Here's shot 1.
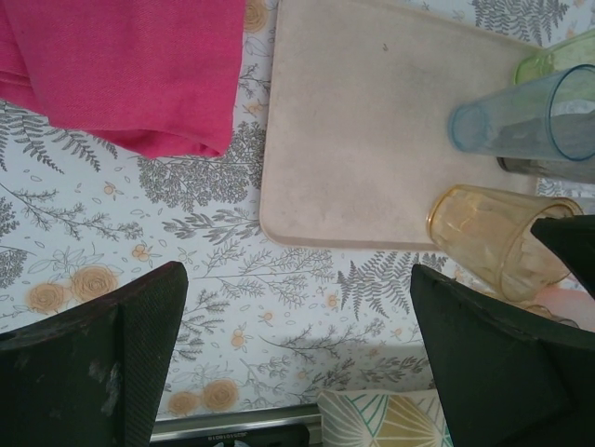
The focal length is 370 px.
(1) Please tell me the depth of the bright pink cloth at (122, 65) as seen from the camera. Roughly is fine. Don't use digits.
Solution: Twenty-eight centimetres.
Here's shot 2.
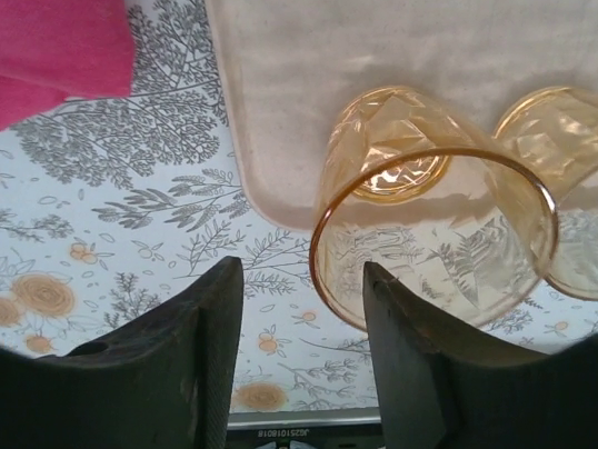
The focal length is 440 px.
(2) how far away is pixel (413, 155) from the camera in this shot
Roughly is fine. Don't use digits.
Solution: Thirteen centimetres.
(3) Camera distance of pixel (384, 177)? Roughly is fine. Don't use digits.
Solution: Twenty-three centimetres.
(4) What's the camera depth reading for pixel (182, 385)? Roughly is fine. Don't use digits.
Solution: Eight centimetres.
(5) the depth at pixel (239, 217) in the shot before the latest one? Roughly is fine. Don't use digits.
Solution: Thirty-eight centimetres.
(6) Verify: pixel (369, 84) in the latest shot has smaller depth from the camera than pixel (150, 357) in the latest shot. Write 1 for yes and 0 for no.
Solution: 0
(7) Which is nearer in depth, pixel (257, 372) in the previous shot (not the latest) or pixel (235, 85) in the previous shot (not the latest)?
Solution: Pixel (235, 85) in the previous shot (not the latest).
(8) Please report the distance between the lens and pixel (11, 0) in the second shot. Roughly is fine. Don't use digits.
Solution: Fifteen centimetres.
